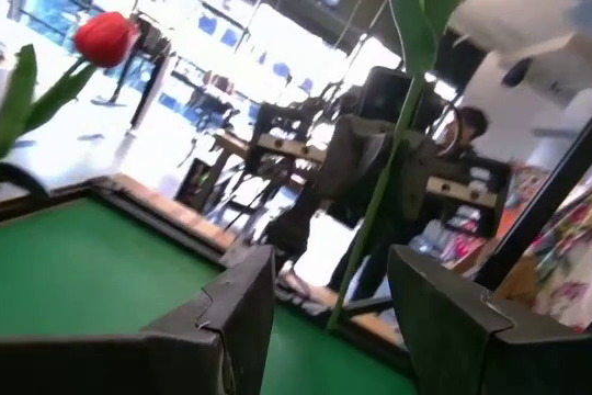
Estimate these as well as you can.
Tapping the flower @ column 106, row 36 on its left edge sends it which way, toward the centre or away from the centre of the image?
Toward the centre
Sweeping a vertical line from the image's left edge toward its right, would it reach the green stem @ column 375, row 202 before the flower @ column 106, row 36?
No
